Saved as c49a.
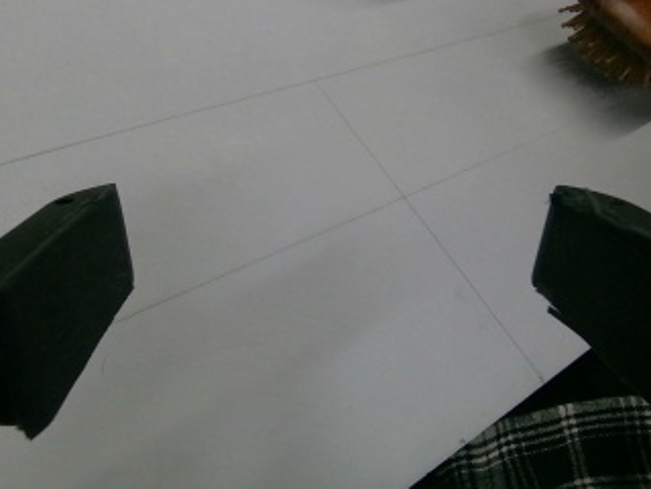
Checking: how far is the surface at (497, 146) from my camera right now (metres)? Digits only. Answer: 0.269
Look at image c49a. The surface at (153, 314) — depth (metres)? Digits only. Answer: 0.174
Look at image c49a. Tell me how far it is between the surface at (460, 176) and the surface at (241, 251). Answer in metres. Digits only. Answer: 0.132
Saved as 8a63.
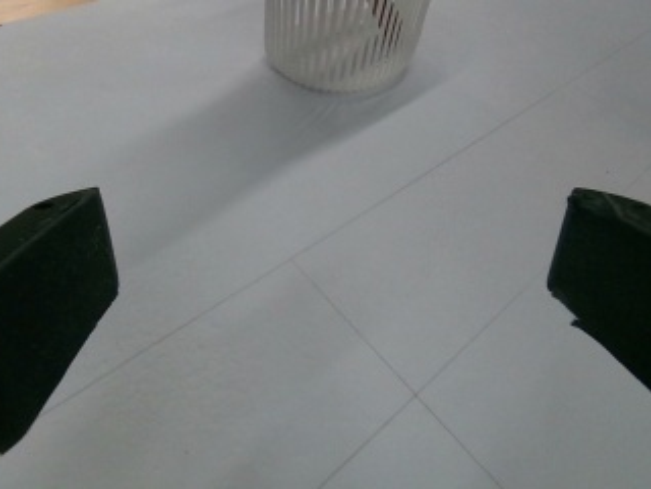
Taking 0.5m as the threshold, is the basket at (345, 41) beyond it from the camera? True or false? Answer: false
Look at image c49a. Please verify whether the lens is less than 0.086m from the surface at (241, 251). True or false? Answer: false
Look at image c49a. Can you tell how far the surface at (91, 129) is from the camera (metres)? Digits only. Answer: 0.211
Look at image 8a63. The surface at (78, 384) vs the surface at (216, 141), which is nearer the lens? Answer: surface at (78, 384)
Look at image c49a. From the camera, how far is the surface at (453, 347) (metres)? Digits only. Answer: 0.197
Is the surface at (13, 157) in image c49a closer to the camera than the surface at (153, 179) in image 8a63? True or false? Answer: true
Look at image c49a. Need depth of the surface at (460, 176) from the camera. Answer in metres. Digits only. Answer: 0.250
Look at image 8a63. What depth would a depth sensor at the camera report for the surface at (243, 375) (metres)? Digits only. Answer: 0.199
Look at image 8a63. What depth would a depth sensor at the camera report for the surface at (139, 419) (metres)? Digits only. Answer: 0.182
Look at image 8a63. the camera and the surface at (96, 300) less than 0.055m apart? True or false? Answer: false
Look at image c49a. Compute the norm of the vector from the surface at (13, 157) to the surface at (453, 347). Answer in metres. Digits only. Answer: 0.216
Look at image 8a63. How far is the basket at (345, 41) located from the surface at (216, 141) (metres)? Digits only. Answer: 0.108
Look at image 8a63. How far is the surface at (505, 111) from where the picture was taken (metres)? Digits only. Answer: 0.348
